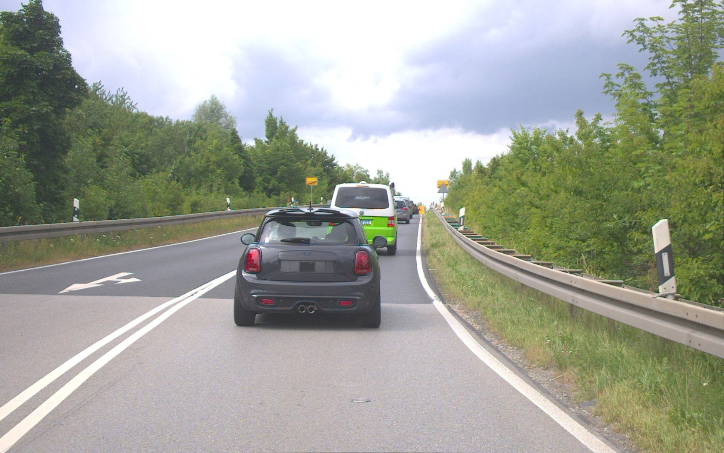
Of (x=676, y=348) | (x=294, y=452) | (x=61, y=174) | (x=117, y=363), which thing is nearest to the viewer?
(x=294, y=452)

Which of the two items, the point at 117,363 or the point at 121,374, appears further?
the point at 117,363

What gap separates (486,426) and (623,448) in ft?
3.63

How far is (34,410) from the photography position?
932cm

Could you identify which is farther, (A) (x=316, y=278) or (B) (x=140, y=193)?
(B) (x=140, y=193)

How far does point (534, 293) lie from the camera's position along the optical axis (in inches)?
743

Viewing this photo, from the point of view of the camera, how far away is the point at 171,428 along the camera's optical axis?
872cm

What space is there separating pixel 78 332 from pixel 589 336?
18.4 feet

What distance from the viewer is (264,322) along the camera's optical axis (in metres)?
15.1

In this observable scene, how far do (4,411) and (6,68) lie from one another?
36127mm

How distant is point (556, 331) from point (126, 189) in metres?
33.4

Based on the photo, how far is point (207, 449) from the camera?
7.88 metres

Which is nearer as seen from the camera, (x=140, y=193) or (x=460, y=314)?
(x=460, y=314)

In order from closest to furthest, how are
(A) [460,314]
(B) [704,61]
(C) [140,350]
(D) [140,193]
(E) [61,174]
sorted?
1. (C) [140,350]
2. (A) [460,314]
3. (B) [704,61]
4. (E) [61,174]
5. (D) [140,193]

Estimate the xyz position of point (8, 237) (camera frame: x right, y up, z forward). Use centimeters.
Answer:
(-702, -30, 2583)

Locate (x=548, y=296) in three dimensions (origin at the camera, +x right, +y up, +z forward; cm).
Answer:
(249, -97, 1702)

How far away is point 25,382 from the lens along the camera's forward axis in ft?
35.2

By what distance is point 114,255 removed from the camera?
1191 inches

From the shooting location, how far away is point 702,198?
13387mm

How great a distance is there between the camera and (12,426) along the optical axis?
8.70 meters

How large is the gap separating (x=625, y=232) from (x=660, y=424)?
10.3 metres

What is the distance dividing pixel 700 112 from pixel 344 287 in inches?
218

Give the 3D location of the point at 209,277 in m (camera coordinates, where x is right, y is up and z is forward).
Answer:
(-2.71, -1.00, 23.41)
